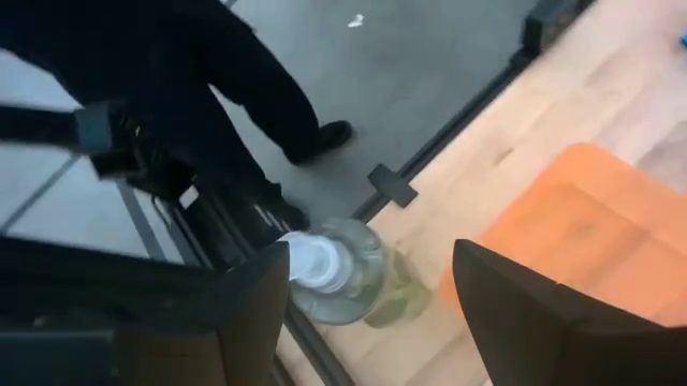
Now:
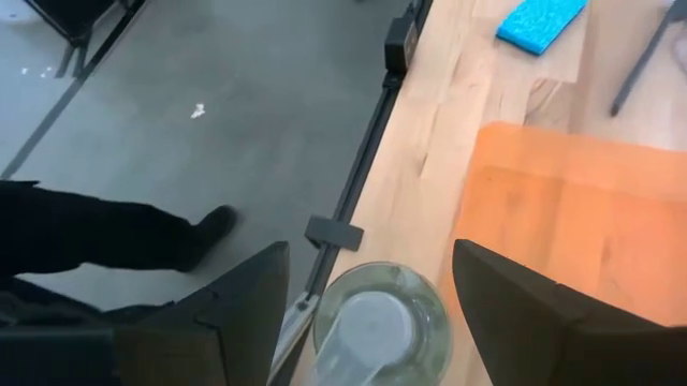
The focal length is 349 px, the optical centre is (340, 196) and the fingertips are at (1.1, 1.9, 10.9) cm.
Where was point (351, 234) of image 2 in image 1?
[405, 192]
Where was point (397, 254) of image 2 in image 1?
[435, 227]
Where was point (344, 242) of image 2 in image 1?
[395, 197]
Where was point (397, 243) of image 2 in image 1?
[439, 218]
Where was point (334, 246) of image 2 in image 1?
[387, 195]
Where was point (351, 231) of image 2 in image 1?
[407, 190]
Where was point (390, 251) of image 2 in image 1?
[430, 221]
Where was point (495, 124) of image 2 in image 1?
[587, 147]
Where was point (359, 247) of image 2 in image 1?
[406, 206]
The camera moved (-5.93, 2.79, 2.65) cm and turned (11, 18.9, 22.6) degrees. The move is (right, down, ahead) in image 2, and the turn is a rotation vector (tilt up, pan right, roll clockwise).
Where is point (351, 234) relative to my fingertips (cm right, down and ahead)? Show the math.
Match in image 1: (405, 192)
Lens distortion: small
With the camera's turn undone = (405, 192) rotated by (-11, -18.9, -22.6) degrees = (298, 256)
Shift in x = 298 − 351 = -53 px
Pixels from centre = 298 − 340 = -42 px
Depth = (focal length × move right − pixels from centre × move ahead) / shift = (349 × (-5.93) − (-42) × 2.65) / (-53) = (-2069.57 − (-111.3)) / (-53) = -1958.27 / (-53) = 36.9 cm
Right of the camera = (x − centre x) × depth / focal length = (351 − 340) × 36.9 / 349 = 1.2 cm
Down from the camera = (y − centre y) × depth / focal length = (234 − 196) × 36.9 / 349 = 4.0 cm
Offset = (right, down, depth) − fingertips = (1.2, 4.0, 36.9) − (1.1, 1.9, 10.9) = (0.1, 2.1, 26.0) cm
Between the fingers? no
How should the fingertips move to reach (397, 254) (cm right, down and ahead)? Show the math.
Match in image 1: (435, 227)
Lens distortion: small
With the camera's turn undone = (435, 227) rotated by (-11, -18.9, -22.6) degrees = (339, 276)
Shift in x = 339 − 397 = -58 px
Pixels from centre = 339 − 340 = -1 px
Depth = (focal length × move right − pixels from centre × move ahead) / shift = (349 × (-5.93) − (-1) × 2.65) / (-58) = (-2069.57 − (-2.65)) / (-58) = -2066.92 / (-58) = 35.6 cm
Right of the camera = (x − centre x) × depth / focal length = (397 − 340) × 35.6 / 349 = 5.8 cm
Down from the camera = (y − centre y) × depth / focal length = (254 − 196) × 35.6 / 349 = 5.9 cm
Offset = (right, down, depth) − fingertips = (5.8, 5.9, 35.6) − (1.1, 1.9, 10.9) = (4.7, 4.0, 24.7) cm
Between the fingers? no
